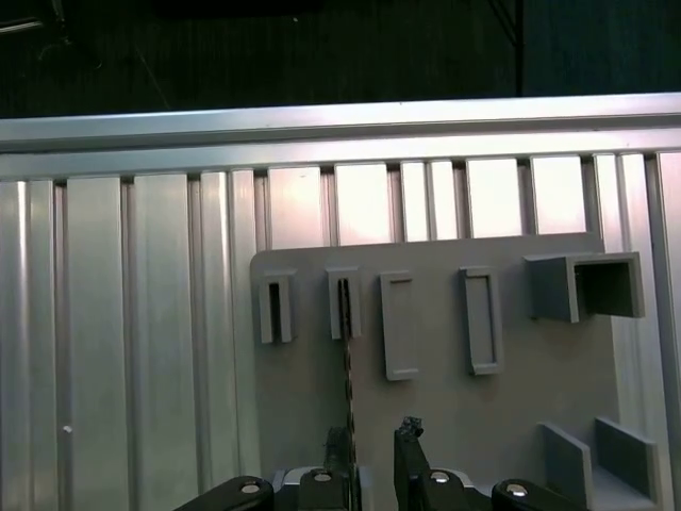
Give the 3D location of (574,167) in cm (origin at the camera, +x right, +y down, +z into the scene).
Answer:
(14.3, -5.7, 25.5)

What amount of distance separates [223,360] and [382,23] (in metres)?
1.104

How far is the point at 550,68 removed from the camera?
43.66 inches

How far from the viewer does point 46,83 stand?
41.60 inches

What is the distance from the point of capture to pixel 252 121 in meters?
0.250

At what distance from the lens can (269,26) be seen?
1084 millimetres

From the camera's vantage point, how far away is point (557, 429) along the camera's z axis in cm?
22.7

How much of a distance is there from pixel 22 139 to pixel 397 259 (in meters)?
0.230

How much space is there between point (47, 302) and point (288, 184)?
0.156 meters

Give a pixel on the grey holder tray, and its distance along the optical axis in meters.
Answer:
[447, 405], 0.238 meters

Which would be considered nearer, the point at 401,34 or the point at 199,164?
the point at 199,164

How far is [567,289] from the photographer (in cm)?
20.6

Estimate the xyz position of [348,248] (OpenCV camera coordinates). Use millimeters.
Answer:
(5, -7, 242)

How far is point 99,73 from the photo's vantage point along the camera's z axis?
1.063 meters

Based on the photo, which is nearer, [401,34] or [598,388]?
[598,388]

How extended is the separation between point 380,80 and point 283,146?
0.935 metres

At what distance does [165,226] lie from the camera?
24.7 cm

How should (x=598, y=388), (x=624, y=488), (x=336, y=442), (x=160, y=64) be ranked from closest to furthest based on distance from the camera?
(x=336, y=442) → (x=624, y=488) → (x=598, y=388) → (x=160, y=64)
